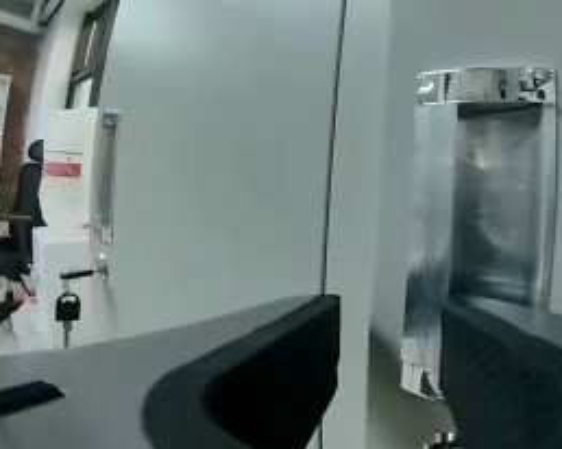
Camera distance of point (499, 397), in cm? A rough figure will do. 7 cm.
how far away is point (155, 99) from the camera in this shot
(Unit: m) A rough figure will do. 0.23 m.
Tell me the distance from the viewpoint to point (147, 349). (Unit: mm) 77 mm.
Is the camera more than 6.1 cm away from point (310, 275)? Yes.
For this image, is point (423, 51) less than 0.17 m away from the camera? Yes.
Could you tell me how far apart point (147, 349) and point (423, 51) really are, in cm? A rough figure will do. 11 cm.
